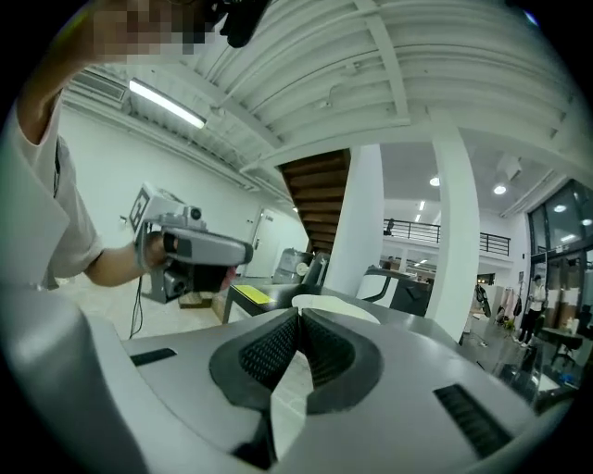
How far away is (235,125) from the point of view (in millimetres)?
1762

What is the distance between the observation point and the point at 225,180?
324.1 centimetres

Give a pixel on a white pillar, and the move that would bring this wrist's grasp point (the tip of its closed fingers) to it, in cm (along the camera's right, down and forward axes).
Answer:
[357, 231], offset (69.9, -13.4, 147.3)

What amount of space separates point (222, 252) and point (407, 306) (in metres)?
1.45

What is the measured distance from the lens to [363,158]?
1.51 m

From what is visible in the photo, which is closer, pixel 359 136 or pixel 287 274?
pixel 359 136

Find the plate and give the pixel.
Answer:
[339,306]

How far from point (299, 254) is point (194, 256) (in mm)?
2589

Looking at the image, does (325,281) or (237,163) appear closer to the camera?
(325,281)

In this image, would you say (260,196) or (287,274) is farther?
(260,196)

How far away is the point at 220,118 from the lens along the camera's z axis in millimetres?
1628

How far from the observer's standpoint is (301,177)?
8.137ft

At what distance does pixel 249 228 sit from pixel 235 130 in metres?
2.68

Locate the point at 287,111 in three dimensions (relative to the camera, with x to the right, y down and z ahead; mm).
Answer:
(-141, -1647, 1436)

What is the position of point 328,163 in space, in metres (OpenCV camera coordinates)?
(0.451, -1.143, 1.943)

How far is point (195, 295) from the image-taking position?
235.3cm

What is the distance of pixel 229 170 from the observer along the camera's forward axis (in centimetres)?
279.6

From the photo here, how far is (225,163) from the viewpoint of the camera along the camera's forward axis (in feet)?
9.31

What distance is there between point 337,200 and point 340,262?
145.2 cm
